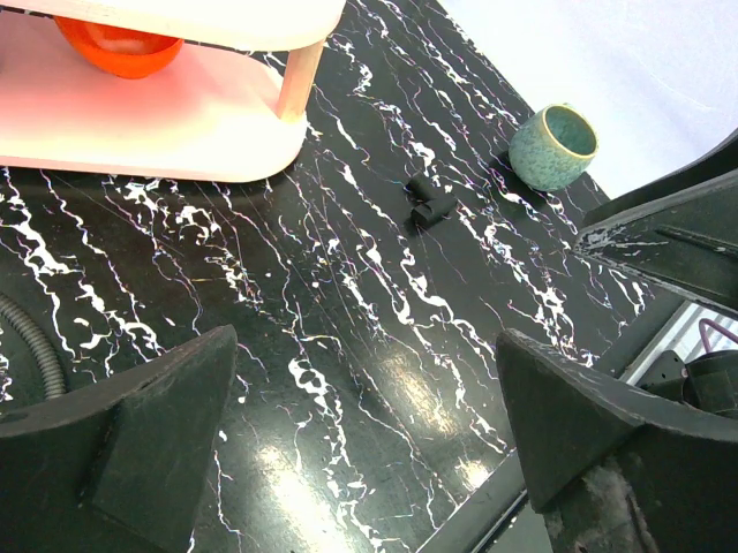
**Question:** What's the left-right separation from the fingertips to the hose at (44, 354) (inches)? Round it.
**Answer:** Left by 10 inches

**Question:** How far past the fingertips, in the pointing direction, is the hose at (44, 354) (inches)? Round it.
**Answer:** 4 inches

